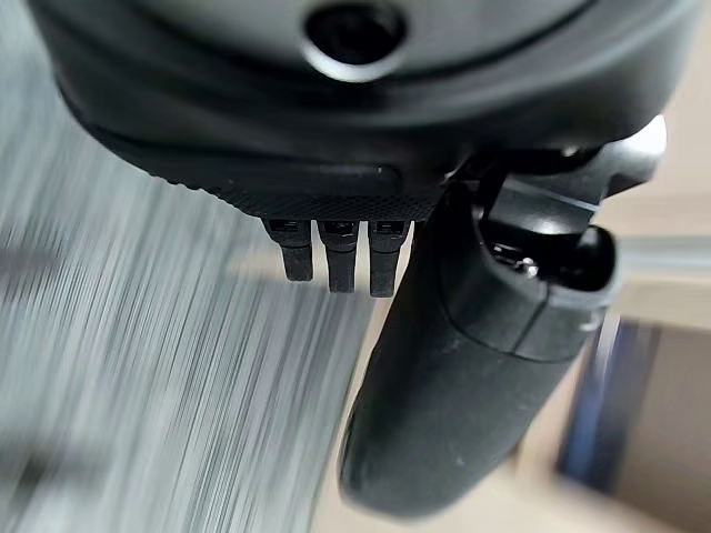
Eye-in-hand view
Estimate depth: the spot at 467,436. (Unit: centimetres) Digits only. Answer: 7.0
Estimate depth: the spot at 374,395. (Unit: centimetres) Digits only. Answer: 8.1
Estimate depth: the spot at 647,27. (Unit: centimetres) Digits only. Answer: 4.0
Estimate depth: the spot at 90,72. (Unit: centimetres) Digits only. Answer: 4.8
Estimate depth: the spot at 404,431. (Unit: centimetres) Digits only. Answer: 7.4
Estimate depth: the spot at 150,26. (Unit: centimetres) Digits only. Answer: 4.3
